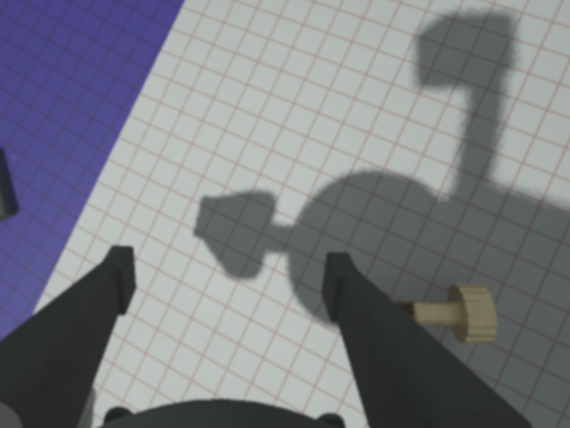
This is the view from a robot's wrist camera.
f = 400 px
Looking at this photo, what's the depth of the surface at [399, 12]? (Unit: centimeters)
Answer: 20.0 centimeters
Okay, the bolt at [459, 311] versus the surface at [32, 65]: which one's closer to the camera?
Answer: the bolt at [459, 311]
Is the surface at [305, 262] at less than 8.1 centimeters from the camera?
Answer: no
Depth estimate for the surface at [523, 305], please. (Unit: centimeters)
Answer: 18.8 centimeters
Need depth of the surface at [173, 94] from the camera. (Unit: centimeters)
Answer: 20.3 centimeters
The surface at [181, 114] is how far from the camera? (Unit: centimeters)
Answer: 20.2 centimeters
